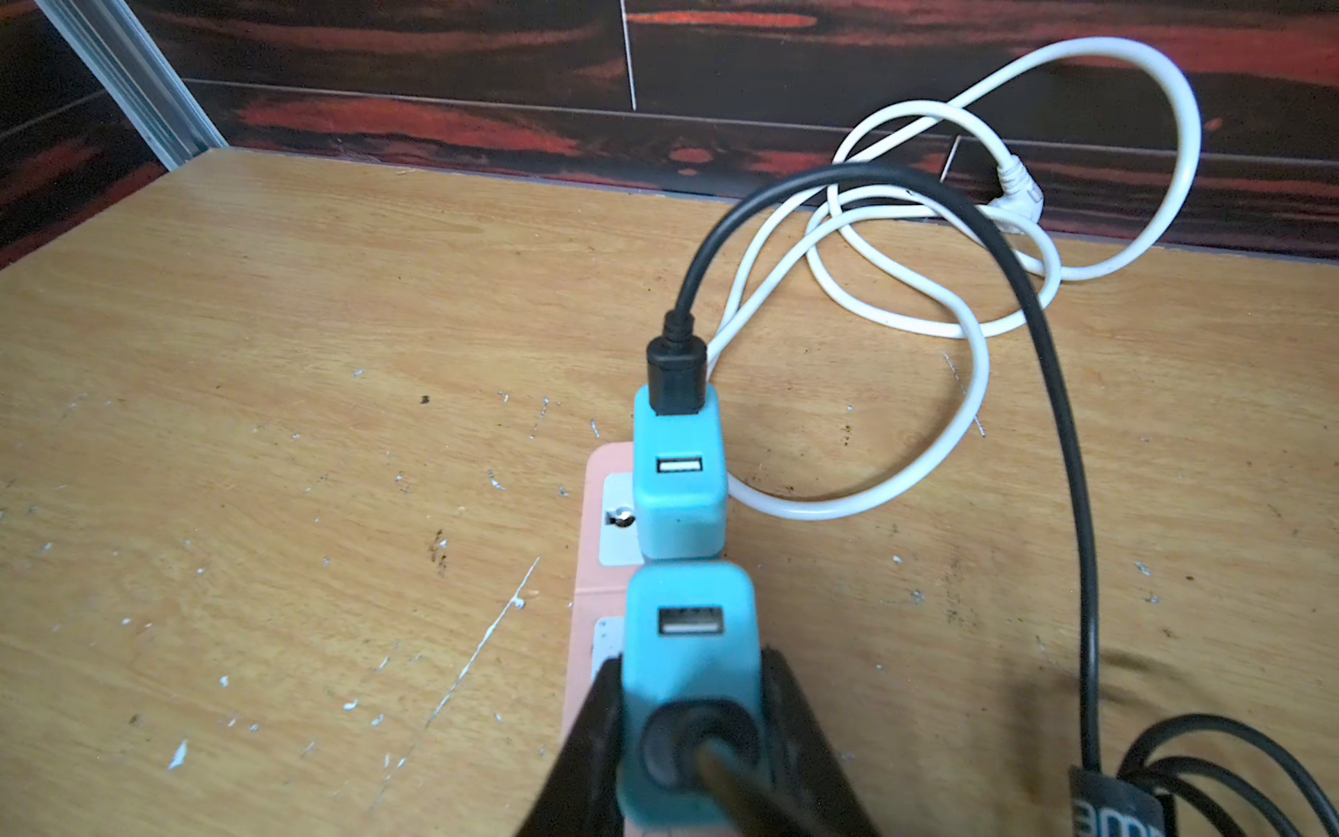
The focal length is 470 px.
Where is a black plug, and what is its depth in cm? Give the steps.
Position in the image: (681, 385)
Endpoints: (647, 363), (706, 361)
Size in the image = √((706 - 647)² + (363 - 361)²) = 59 px
Actual size ≈ 1.4 cm
Depth = focal length × actual size / size in the image = 470 × 1.4 / 59 = 11.2 cm
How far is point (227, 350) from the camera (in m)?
0.275
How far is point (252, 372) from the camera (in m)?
0.262
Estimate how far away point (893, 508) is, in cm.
19.9
